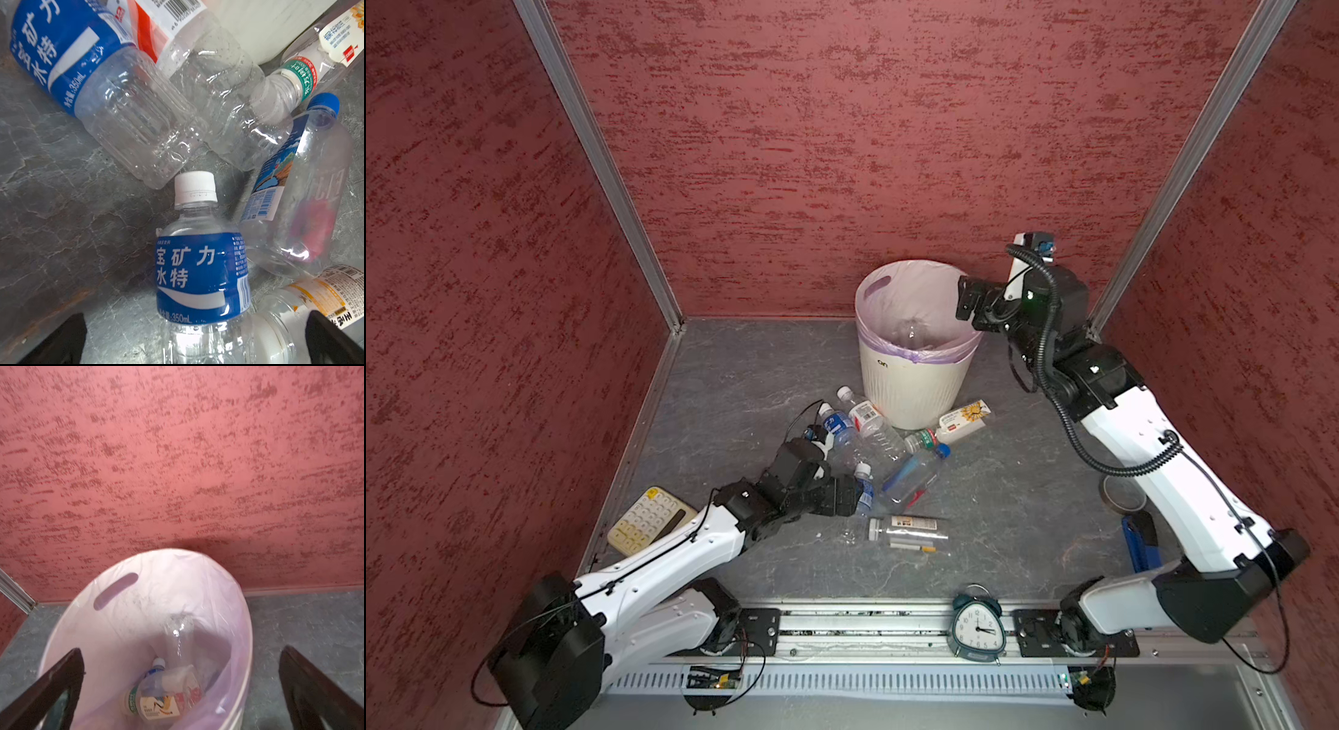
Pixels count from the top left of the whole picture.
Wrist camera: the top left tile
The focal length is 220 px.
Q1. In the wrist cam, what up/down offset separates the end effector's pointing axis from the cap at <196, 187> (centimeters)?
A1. Should be 2.4 cm up.

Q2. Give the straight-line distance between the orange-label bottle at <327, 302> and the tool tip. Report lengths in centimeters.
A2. 13.6 cm, roughly.

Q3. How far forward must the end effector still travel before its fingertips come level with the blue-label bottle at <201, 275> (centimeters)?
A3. Roughly 3.4 cm.

